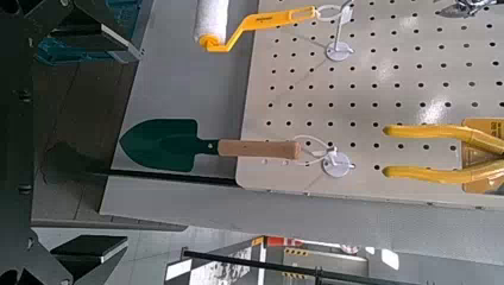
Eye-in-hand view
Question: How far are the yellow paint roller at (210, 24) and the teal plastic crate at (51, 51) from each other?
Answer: 22.0 centimeters

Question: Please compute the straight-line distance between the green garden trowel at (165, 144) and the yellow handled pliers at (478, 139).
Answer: 30.9 centimeters

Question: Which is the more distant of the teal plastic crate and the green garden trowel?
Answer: The teal plastic crate

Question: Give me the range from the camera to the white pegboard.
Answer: 35.3 centimeters

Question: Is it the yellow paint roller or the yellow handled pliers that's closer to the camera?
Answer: The yellow handled pliers

